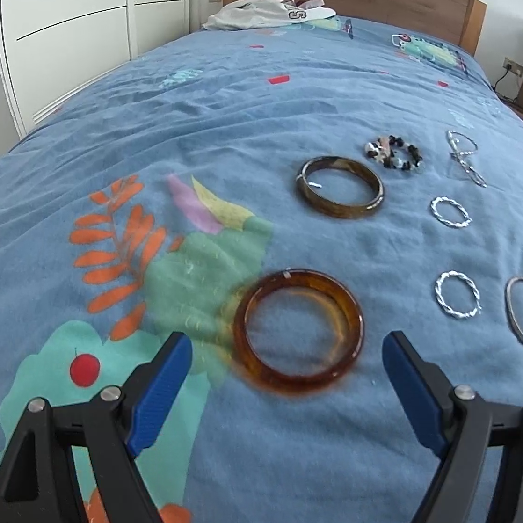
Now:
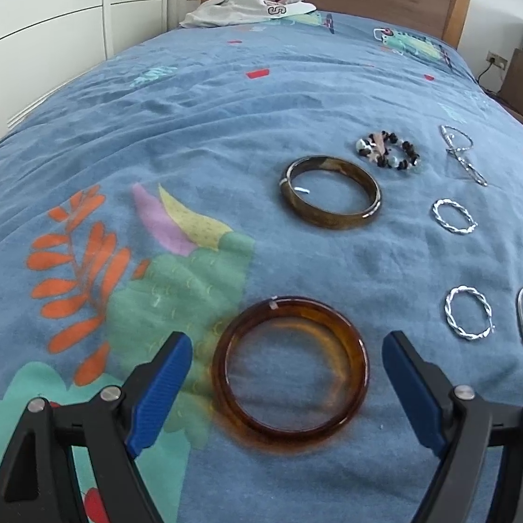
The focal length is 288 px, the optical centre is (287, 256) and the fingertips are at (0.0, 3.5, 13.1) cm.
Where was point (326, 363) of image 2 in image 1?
[328, 324]
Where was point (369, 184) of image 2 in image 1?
[373, 181]
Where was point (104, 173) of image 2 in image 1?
[140, 165]
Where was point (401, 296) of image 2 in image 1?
[395, 274]
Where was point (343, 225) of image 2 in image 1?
[348, 215]
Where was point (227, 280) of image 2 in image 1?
[249, 254]
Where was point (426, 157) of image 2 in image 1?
[429, 159]
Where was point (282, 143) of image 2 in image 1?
[298, 144]
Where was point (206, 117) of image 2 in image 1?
[231, 119]
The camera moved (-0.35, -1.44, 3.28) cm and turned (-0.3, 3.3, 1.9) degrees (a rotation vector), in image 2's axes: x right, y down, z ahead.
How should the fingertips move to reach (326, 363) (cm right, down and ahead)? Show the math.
In image 1: (328, 324)
Lens distortion: too large to triangulate
Estimated depth ≈ 13.5 cm
Right of the camera ≈ 1.9 cm
Down from the camera ≈ 5.3 cm
From the fingertips = (right, down, depth) - fingertips = (1.9, 5.3, 13.5) - (0.0, 3.5, 13.1) = (1.9, 1.8, 0.4) cm
Between the fingers? no
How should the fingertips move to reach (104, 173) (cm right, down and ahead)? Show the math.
In image 1: (140, 165)
Lens distortion: too large to triangulate
Estimated depth ≈ 20.2 cm
Right of the camera ≈ -15.6 cm
Down from the camera ≈ -7.1 cm
From the fingertips = (right, down, depth) - fingertips = (-15.6, -7.1, 20.2) - (0.0, 3.5, 13.1) = (-15.6, -10.6, 7.1) cm
Between the fingers? no
